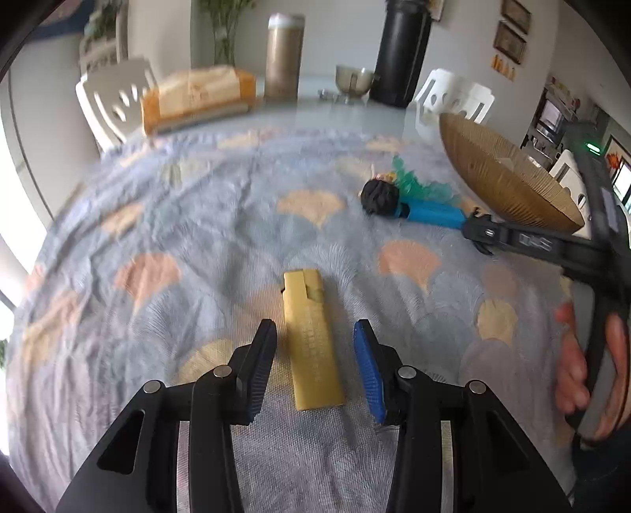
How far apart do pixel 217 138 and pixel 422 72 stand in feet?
3.563

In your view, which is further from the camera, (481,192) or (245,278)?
(481,192)

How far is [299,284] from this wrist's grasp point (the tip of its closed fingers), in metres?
0.025

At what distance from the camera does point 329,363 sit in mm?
112

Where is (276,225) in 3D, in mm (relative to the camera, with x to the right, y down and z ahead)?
(-27, -29, 179)

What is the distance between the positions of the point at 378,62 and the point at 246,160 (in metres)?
0.523

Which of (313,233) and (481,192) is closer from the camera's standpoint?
(313,233)

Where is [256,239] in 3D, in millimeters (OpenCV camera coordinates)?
(-40, -17, 168)

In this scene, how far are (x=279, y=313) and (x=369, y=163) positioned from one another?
0.211 metres

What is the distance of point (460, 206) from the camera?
234 mm

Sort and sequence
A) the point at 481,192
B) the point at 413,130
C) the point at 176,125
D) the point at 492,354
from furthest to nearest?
the point at 413,130, the point at 176,125, the point at 481,192, the point at 492,354

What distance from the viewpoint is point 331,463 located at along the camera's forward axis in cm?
8.7

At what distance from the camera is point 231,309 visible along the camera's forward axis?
5.20 inches

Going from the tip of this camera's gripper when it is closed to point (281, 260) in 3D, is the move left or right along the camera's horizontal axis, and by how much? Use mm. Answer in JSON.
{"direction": "left", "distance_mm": 20}

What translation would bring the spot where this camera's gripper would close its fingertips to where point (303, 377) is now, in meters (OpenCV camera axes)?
(-0.004, 0.020, -0.023)

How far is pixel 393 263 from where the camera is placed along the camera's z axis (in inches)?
6.67

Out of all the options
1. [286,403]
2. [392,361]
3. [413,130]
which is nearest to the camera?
[392,361]

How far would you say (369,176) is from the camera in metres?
0.241

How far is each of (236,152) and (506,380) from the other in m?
0.332

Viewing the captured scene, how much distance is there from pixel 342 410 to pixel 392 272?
0.098 metres

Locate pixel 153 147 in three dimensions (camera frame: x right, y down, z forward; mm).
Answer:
(-218, -159, 251)

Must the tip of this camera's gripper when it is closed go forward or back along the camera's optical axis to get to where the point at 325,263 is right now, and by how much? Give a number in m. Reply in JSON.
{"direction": "forward", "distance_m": 0.031}

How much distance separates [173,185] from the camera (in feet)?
0.651

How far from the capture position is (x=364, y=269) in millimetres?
163

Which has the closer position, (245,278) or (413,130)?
(245,278)

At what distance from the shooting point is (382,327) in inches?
5.36

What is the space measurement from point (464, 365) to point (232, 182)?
0.236 m
